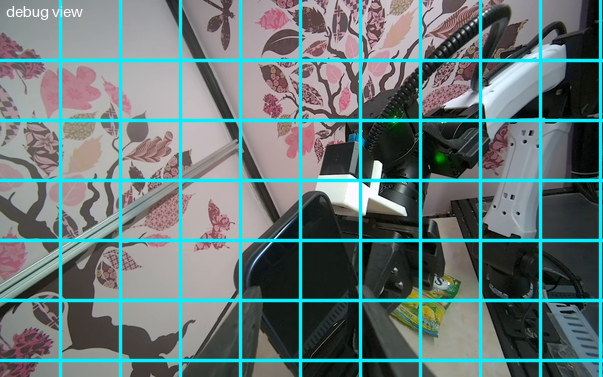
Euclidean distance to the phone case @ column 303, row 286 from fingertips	1.3in
